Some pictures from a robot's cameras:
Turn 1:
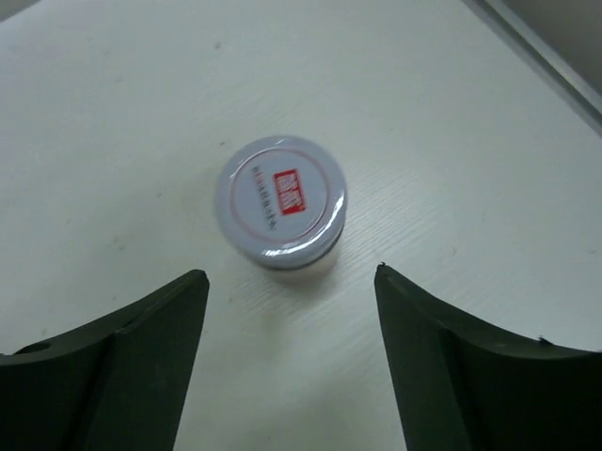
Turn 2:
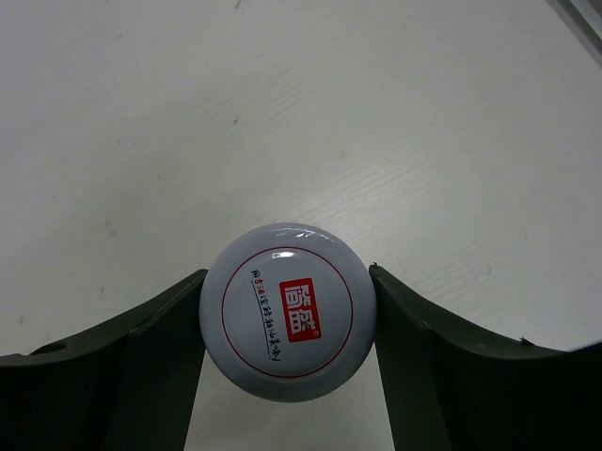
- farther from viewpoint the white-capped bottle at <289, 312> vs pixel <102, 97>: Pixel <102, 97>.
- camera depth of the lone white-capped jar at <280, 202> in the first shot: 6.6 inches.
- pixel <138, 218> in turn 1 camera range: 10.7 inches.
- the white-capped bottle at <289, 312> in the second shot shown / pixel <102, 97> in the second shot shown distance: 9.0 inches.
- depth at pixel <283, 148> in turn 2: 9.6 inches.
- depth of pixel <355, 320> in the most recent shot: 4.5 inches.
